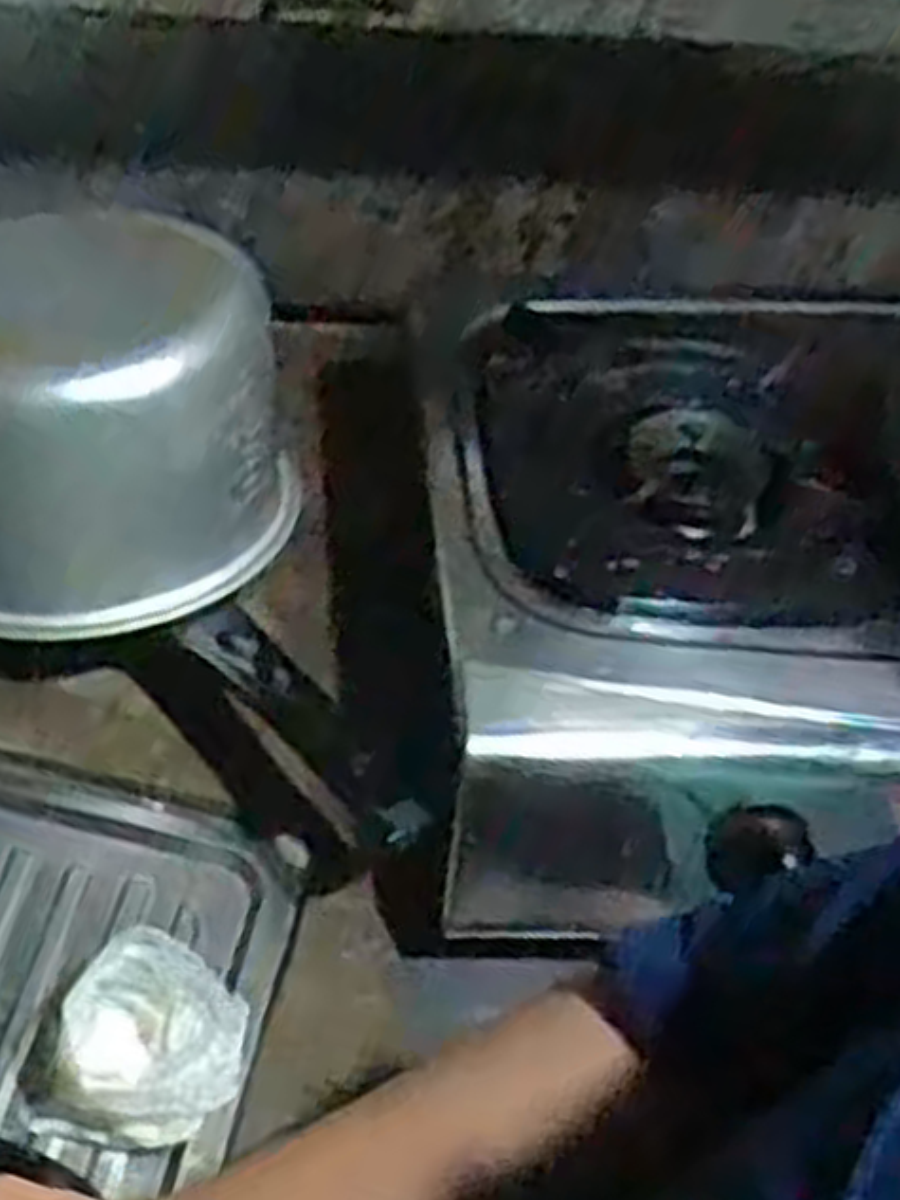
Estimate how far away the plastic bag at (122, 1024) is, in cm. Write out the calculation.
Endpoints: (181, 940), (81, 1139)
True span ≈ 9.9 cm
Apparent span = sqrt((181 - 81)^2 + (1139 - 940)^2) = 223 px
Focal length ≈ 1490 px
Depth = focal length * true span / apparent span = 1490 * 9.9 / 223 = 66.1 cm
